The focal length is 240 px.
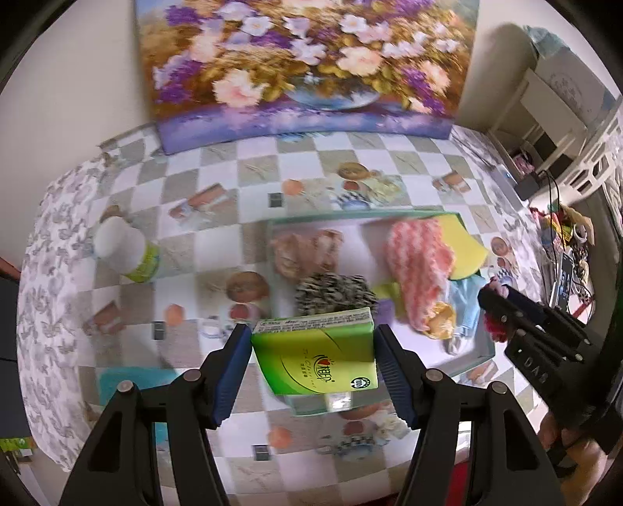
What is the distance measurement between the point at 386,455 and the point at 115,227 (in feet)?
1.397

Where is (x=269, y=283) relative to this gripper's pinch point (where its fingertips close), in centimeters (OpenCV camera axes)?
(-5.1, -1.5, 16.2)

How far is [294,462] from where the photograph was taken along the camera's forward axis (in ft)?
0.721

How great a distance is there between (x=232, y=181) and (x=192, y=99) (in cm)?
16.6

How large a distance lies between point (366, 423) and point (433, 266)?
207 millimetres

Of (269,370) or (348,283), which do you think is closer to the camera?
(269,370)

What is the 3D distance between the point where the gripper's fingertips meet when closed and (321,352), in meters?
0.019

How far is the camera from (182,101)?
278 millimetres

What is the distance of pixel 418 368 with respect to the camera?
79mm

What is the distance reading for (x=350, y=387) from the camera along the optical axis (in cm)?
11.6

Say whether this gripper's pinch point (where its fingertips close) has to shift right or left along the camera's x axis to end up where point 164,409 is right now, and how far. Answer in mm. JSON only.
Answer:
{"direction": "left", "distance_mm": 51}

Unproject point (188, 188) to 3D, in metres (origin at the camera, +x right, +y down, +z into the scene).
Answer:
(-0.194, -0.125, 0.330)

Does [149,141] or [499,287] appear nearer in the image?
[499,287]

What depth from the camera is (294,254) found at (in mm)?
275

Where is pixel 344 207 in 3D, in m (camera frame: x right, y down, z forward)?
(0.049, -0.087, 0.336)

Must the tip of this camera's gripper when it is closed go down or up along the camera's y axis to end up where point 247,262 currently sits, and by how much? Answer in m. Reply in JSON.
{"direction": "up", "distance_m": 0.042}

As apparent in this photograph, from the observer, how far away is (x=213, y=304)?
0.912 ft

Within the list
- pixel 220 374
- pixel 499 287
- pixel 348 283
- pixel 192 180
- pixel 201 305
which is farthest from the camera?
pixel 192 180

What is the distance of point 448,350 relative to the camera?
27.3 cm

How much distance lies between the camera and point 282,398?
249 mm

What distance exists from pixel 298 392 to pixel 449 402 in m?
0.087

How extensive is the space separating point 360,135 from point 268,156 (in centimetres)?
17.9

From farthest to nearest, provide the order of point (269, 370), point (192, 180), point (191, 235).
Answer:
point (192, 180) > point (191, 235) > point (269, 370)

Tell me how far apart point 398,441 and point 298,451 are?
13.0 centimetres

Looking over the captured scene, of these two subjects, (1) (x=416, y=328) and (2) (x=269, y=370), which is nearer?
(2) (x=269, y=370)

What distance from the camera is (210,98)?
28.9 cm

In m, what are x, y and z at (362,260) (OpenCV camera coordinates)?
(0.068, -0.009, 0.309)
